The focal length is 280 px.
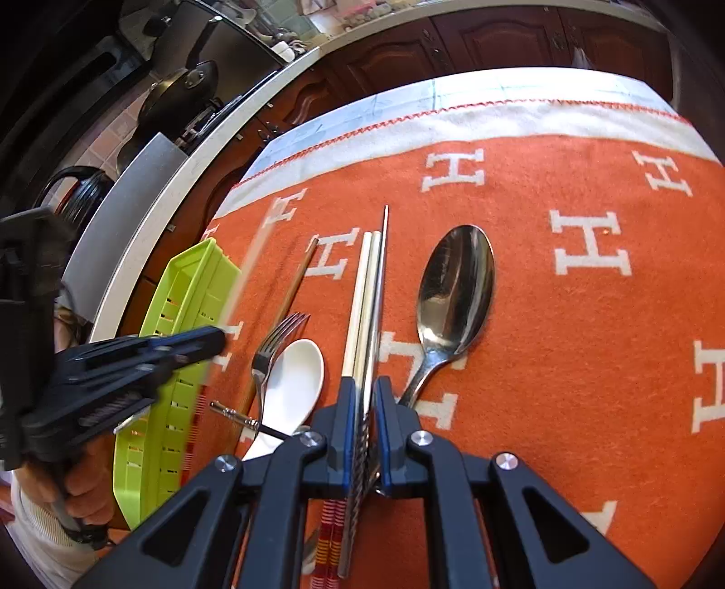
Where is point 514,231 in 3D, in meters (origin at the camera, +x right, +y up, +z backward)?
(0.084, 0.045, -0.134)

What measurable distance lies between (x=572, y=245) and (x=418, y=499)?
0.147 meters

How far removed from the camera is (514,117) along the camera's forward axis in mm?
171

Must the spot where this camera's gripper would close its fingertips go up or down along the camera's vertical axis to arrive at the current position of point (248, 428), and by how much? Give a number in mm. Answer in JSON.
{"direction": "down", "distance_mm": 35}

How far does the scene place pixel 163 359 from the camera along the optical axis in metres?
0.123

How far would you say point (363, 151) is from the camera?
0.244 meters

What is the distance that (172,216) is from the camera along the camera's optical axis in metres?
0.362

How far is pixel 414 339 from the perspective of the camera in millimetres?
138

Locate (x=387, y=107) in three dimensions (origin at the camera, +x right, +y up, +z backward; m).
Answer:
(0.031, 0.264, -0.284)

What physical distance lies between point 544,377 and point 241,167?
23.13 inches

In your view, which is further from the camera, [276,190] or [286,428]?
[276,190]

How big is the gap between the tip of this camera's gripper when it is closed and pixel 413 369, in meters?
0.025

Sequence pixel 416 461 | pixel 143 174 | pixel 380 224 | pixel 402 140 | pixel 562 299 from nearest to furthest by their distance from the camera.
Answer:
pixel 416 461 → pixel 562 299 → pixel 380 224 → pixel 402 140 → pixel 143 174

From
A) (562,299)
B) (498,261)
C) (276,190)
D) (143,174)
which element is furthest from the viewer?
(143,174)

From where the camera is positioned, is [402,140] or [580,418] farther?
[402,140]

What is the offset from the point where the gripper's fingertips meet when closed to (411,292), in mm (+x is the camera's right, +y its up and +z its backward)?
(25, 47, -21)

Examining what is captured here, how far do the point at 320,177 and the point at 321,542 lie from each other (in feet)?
0.980

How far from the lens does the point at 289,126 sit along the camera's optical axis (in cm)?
54.9

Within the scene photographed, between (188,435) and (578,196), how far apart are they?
34.0cm

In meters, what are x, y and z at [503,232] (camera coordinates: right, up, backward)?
(0.078, 0.045, -0.137)

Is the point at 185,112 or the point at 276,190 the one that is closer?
the point at 276,190

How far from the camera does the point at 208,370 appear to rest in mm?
216

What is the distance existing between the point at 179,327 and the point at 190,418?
7.9cm

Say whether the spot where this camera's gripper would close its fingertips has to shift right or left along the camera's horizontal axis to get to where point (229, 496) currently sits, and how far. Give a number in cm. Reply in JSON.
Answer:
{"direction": "left", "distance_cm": 3.5}

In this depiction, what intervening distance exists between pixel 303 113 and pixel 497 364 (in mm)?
747

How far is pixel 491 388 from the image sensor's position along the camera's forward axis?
11.0 centimetres

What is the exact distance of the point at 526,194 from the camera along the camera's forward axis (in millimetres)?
138
